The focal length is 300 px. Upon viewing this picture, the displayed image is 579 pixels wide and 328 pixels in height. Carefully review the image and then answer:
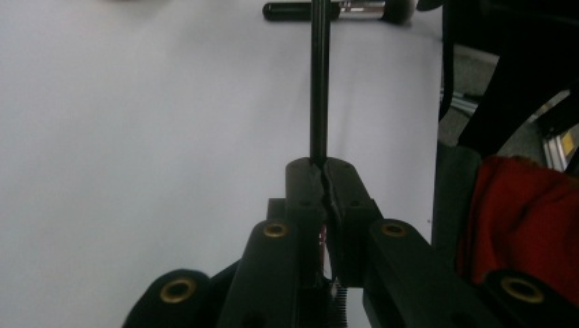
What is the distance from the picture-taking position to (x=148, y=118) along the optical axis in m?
0.220

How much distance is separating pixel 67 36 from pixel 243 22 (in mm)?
154

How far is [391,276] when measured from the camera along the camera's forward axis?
5.6 centimetres

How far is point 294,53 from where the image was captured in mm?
281

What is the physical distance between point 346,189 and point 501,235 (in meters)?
0.243

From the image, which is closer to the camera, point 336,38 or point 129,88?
point 129,88

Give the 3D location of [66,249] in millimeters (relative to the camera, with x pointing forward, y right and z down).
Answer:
(167, -127, 48)

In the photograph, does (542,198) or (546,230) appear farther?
(542,198)

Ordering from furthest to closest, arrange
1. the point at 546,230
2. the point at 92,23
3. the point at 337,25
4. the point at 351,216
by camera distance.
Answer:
1. the point at 337,25
2. the point at 92,23
3. the point at 546,230
4. the point at 351,216

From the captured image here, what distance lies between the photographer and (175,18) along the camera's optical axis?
0.928 ft

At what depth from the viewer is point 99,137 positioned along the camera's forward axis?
0.677ft

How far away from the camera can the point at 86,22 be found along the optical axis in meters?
0.263

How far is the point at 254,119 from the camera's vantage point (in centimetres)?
23.4

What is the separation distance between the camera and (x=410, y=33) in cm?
32.6

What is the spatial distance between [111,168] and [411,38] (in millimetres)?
314

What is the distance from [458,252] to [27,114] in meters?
0.363

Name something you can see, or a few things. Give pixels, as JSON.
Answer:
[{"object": "rod", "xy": [318, 82]}]

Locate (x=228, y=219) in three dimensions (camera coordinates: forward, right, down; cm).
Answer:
(19.0, -3.9, 3.5)
